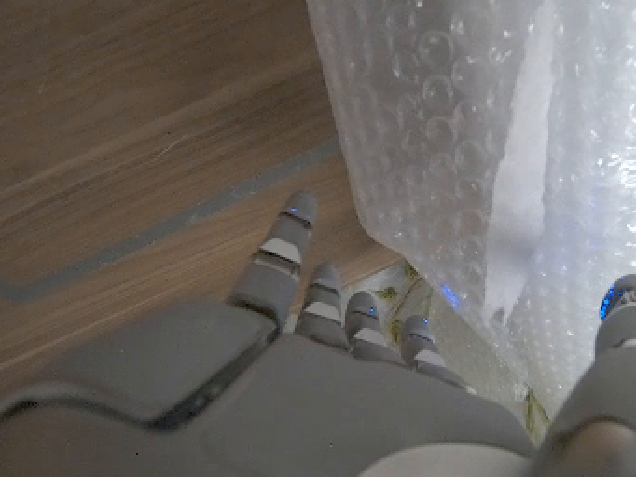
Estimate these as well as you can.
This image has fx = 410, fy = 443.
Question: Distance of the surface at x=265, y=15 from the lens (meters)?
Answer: 0.267 meters

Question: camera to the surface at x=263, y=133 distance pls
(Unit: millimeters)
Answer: 340 millimeters

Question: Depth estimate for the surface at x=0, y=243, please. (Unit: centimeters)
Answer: 37.9 centimeters

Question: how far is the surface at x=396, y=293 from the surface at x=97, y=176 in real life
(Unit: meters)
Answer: 0.356 meters

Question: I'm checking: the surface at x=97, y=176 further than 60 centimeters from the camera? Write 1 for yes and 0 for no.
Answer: 0

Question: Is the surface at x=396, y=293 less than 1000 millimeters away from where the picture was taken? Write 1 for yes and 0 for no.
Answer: 1

